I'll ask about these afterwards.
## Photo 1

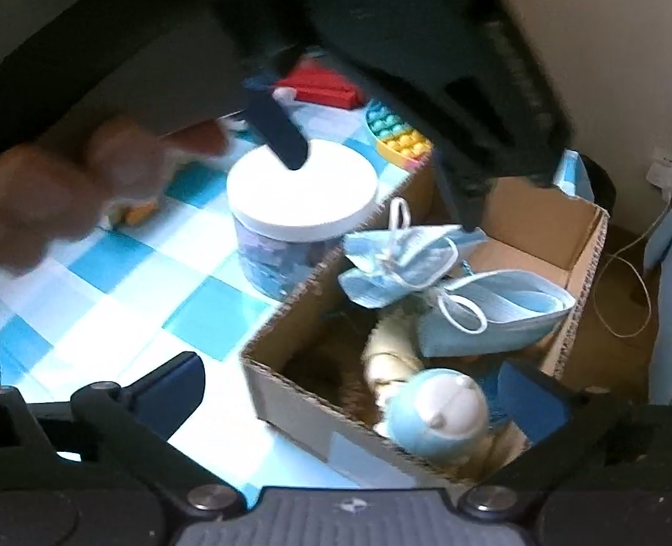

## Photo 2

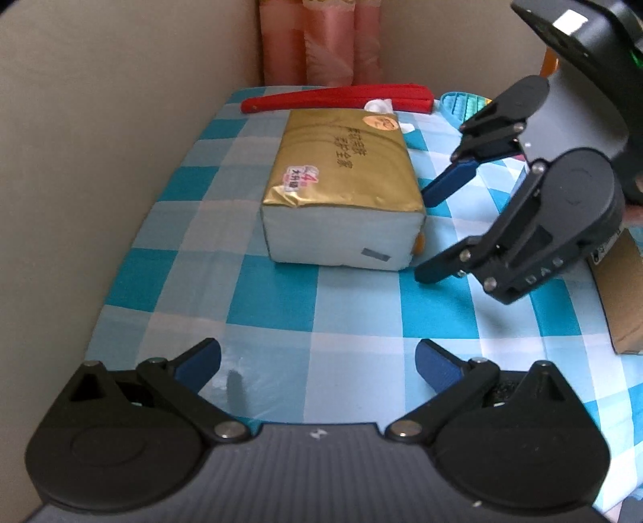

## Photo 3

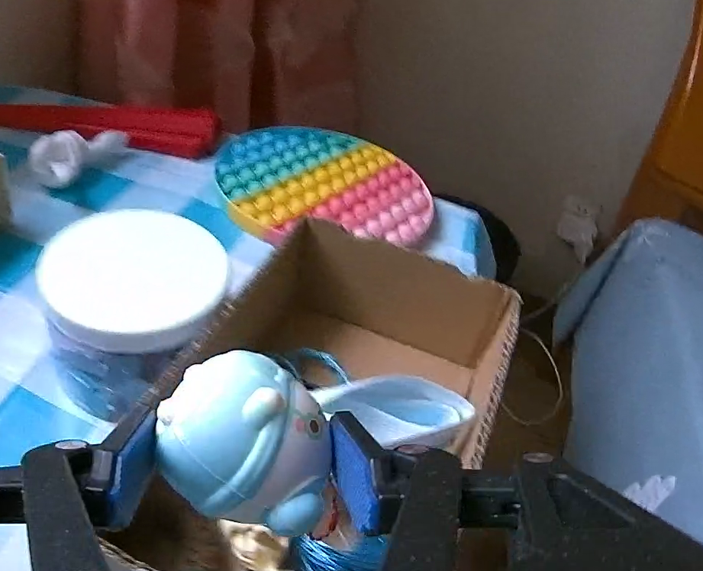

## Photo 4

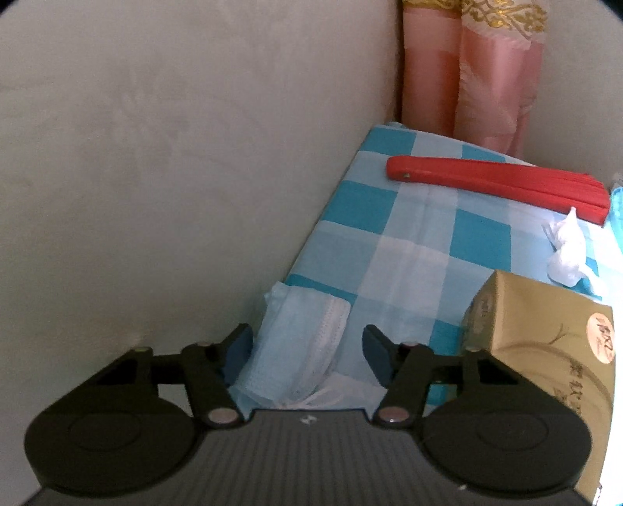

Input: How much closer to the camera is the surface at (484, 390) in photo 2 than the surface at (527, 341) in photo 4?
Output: 2.7 centimeters
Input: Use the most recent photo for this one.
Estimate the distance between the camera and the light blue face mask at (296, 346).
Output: 15.3 centimeters
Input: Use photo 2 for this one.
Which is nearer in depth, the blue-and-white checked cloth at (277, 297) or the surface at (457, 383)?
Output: the surface at (457, 383)
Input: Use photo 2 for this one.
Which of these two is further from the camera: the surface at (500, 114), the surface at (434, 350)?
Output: the surface at (500, 114)
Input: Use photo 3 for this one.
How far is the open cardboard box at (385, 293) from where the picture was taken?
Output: 34.6 centimeters
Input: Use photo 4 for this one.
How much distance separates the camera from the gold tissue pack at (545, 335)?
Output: 10.1 centimeters
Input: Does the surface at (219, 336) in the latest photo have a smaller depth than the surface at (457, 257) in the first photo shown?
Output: yes
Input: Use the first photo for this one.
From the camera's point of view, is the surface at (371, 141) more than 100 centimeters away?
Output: no
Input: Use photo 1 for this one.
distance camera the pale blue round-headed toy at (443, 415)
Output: 19.1 centimeters
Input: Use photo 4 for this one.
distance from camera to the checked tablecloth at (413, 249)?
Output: 21.6 centimeters
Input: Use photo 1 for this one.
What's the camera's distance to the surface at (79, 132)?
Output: 8.5 centimeters
